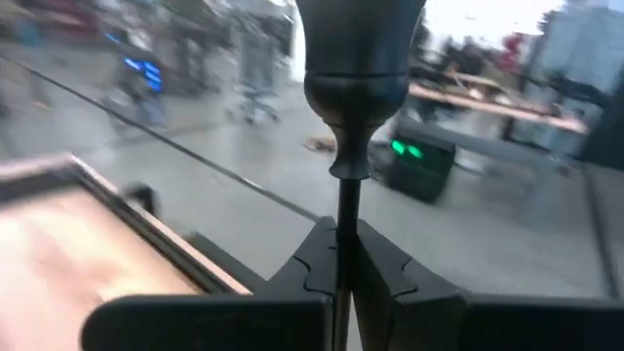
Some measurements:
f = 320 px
Query: Distance of the slim black stemmed holder at (363, 68) from the lens? Answer in a sentence.
Result: Seen from the camera, the slim black stemmed holder at (363, 68) lies at a depth of 8 centimetres.
Query: How far is pixel (92, 235) from me, looking through this camera? Tell me briefly.
Result: The camera sees pixel (92, 235) at a depth of 51 centimetres.
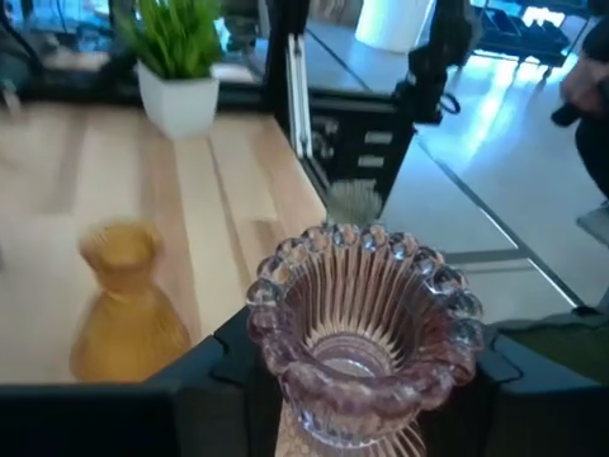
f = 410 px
Query: Distance of pixel (72, 240) from the lens? Answer in a sentence.
Result: Seen from the camera, pixel (72, 240) lies at a depth of 37 centimetres.
Query: How far is pixel (307, 221) from me, looking through this camera? Tell me briefly.
Result: The camera sees pixel (307, 221) at a depth of 45 centimetres.
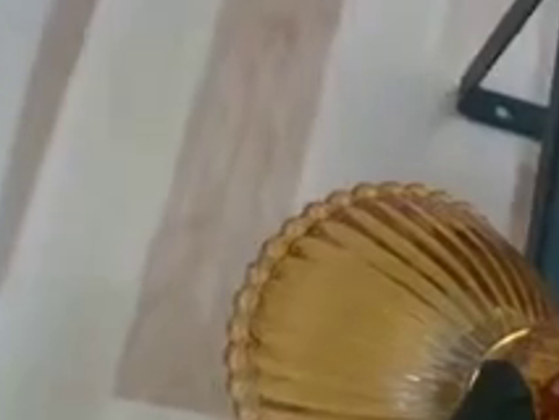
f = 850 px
Query: Distance of pixel (145, 313) from the lens? Answer in a sentence.
Result: Seen from the camera, pixel (145, 313) lies at a depth of 32 centimetres.
Query: How far is pixel (216, 43) from me, looking through this camera? Tell me briefly.
Result: The camera sees pixel (216, 43) at a depth of 35 centimetres.
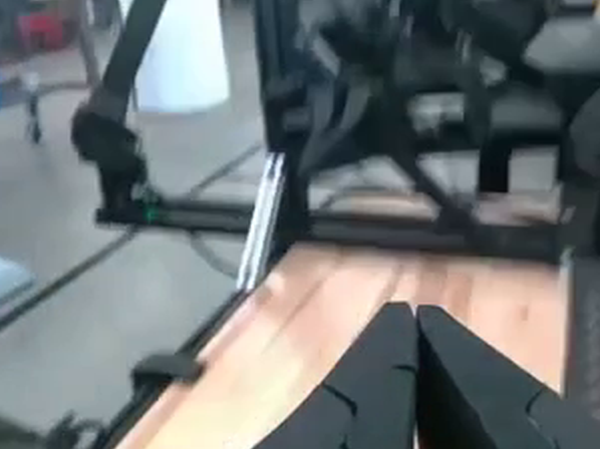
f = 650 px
Query: Distance of pixel (438, 109) from the lens? Answer in a sentence.
Result: Seen from the camera, pixel (438, 109) lies at a depth of 47 centimetres.
Query: How far is pixel (484, 361) from me, looking through this camera? Tell me briefly.
Result: The camera sees pixel (484, 361) at a depth of 8 centimetres.
